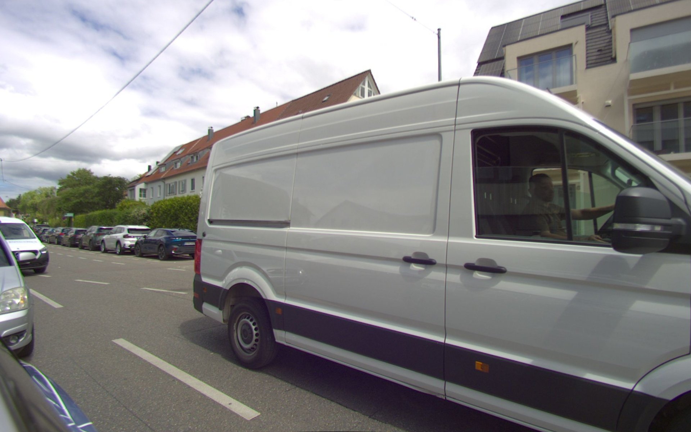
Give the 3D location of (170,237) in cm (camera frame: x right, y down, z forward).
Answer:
(-776, 100, 1638)

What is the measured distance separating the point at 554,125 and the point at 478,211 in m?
0.63

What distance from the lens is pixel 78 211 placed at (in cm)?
4901

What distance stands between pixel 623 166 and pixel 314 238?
215 centimetres

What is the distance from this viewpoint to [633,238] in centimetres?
178

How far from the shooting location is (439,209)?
2449 millimetres

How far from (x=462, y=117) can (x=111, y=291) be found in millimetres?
8817

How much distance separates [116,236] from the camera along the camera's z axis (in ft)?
65.7

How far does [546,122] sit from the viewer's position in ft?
6.97

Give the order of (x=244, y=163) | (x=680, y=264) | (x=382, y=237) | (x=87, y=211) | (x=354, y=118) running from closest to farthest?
(x=680, y=264) < (x=382, y=237) < (x=354, y=118) < (x=244, y=163) < (x=87, y=211)

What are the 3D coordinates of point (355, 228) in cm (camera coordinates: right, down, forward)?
(12, 10, 288)

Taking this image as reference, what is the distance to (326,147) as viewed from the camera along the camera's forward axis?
10.5ft

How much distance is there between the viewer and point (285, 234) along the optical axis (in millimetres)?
3345

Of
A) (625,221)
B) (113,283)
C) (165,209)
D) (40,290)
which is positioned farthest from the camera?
(165,209)

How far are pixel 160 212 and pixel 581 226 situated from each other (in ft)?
88.6

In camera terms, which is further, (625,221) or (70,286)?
(70,286)

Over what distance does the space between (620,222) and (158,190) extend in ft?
175

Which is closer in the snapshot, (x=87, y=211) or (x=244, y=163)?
(x=244, y=163)

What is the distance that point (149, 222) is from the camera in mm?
26273

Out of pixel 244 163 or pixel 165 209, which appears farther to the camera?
pixel 165 209

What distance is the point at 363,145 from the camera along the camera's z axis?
9.68 ft

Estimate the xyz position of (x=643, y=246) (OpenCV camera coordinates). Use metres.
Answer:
(1.49, 0.15, 1.77)

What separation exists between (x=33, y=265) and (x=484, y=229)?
14035mm
